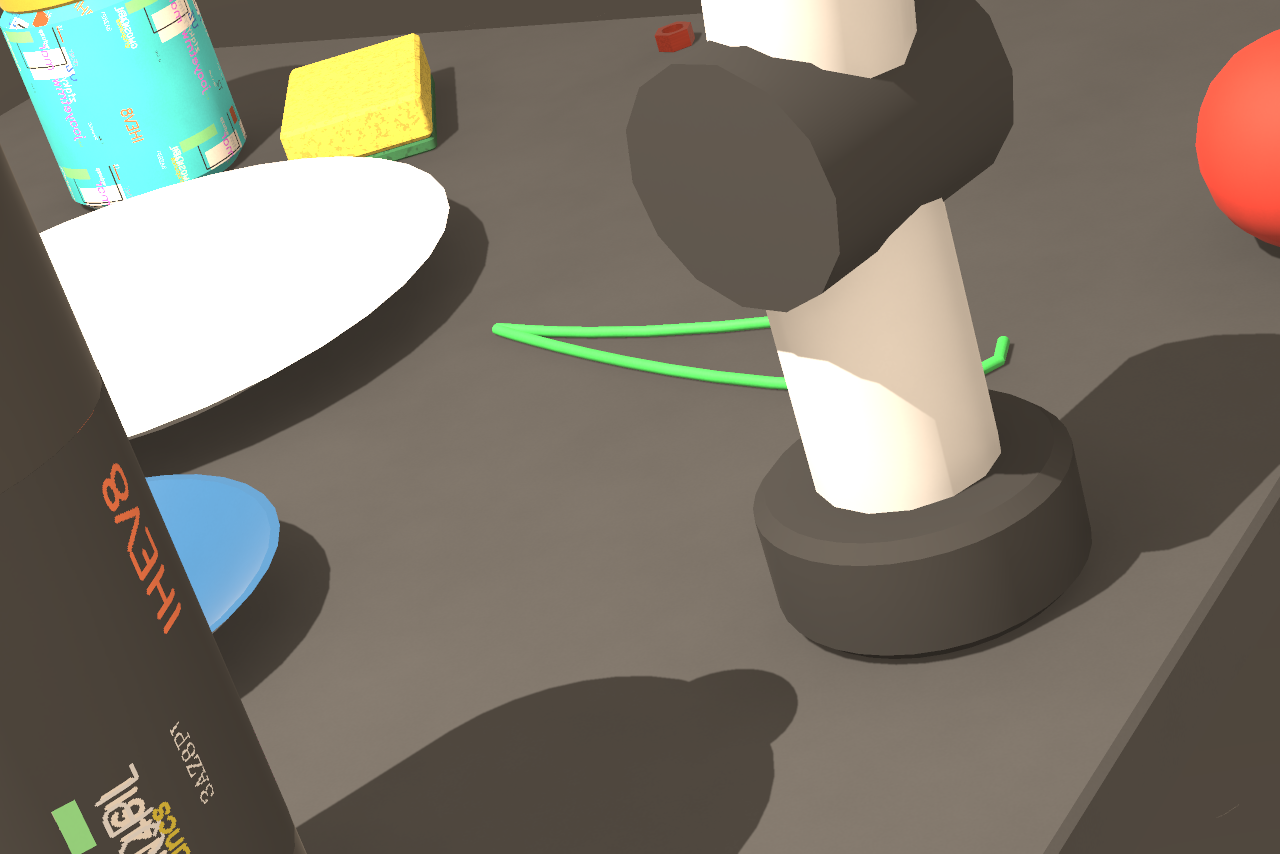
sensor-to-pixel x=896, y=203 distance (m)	0.522
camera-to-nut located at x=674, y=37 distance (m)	1.051
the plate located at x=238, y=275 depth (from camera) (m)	0.939
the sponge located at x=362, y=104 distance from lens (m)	1.021
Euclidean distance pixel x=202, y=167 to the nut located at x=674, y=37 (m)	0.230
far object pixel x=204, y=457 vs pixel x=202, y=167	pixel x=202, y=167
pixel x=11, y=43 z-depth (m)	1.047
